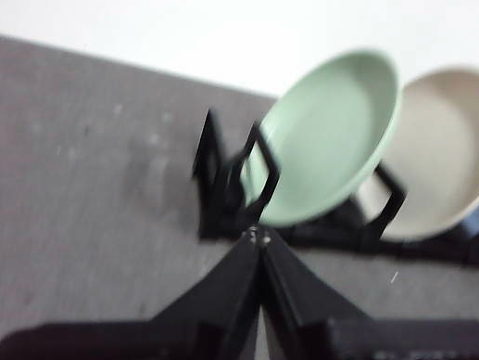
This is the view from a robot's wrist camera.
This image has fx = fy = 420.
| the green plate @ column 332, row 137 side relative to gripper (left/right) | right |
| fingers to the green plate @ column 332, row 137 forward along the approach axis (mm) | 292 |
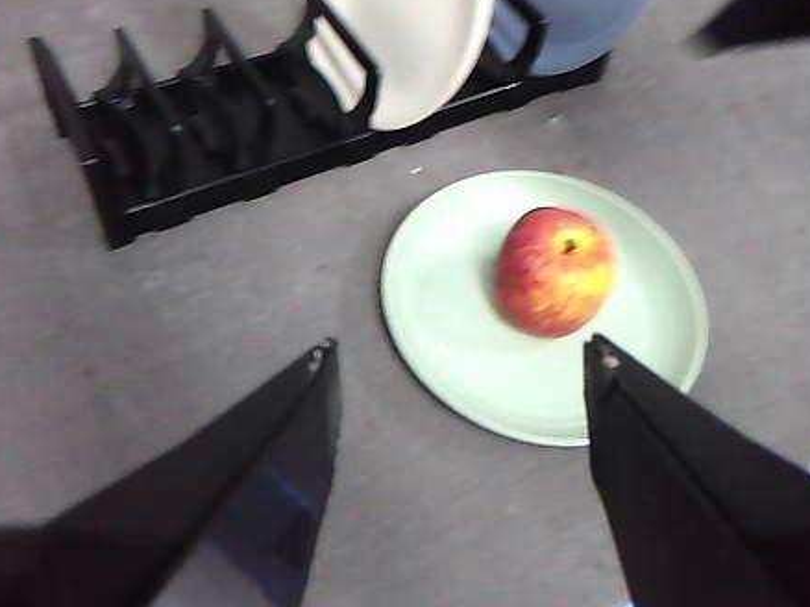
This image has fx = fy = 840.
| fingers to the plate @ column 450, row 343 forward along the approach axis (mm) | 331 |
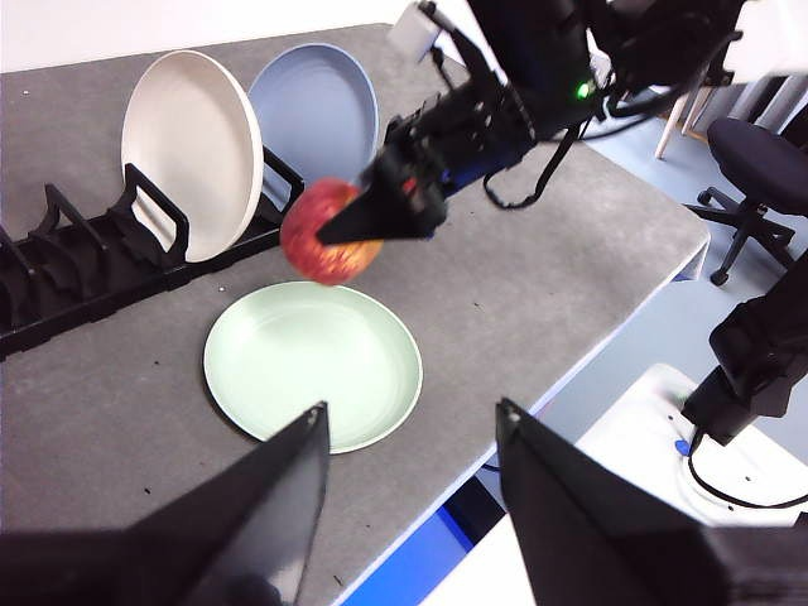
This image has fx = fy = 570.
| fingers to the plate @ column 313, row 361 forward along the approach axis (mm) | 384 |
